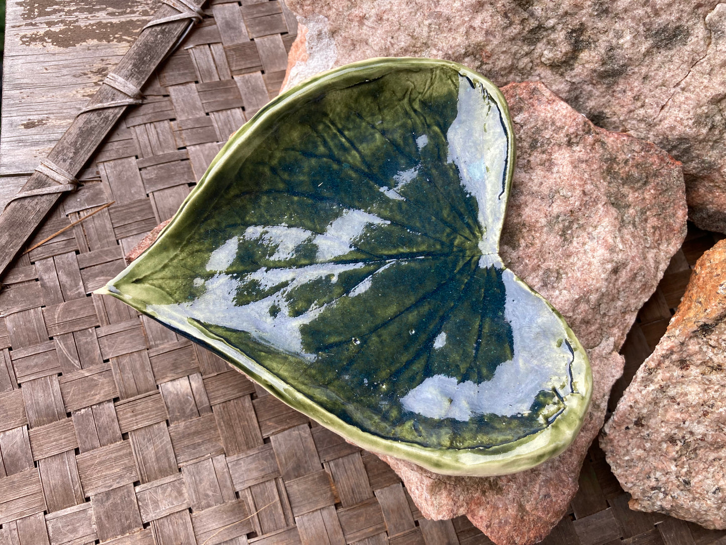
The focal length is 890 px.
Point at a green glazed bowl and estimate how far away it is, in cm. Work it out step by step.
Pixel: (375, 272)
Opposite edges: (233, 138), (563, 447)
Size in the image = sqrt((563 - 233)^2 + (447 - 138)^2) = 452 px
Physical size: about 17.5 cm
Depth = focal length * physical size / size in the image = 890 * 17.5 / 452 = 34.5 cm
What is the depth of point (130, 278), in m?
0.331
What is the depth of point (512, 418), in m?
0.325
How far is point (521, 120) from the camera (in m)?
0.366
